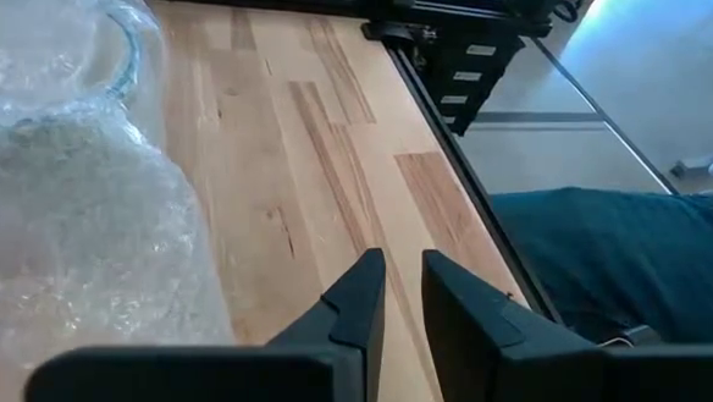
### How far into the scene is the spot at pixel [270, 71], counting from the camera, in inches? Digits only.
14.1

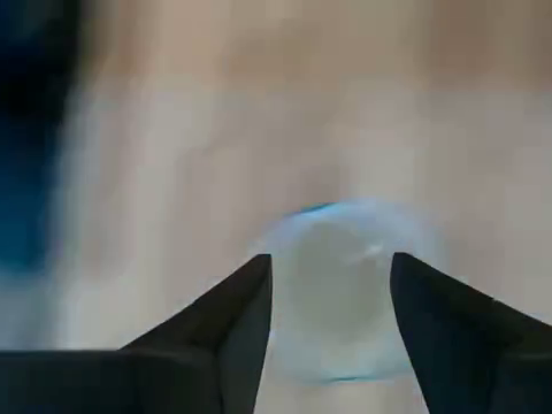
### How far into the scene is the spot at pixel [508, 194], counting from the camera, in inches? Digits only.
10.4

